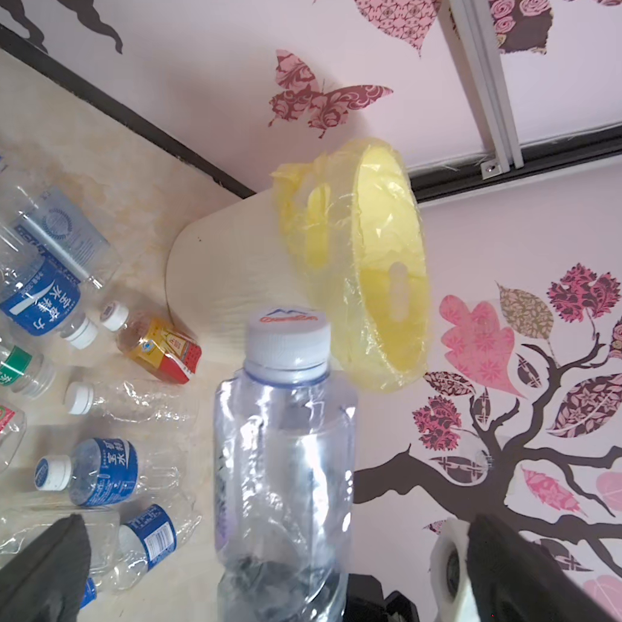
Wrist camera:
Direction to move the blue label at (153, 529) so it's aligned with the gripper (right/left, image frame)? right
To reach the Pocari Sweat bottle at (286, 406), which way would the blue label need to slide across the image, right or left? right
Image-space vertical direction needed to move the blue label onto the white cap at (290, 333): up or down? up
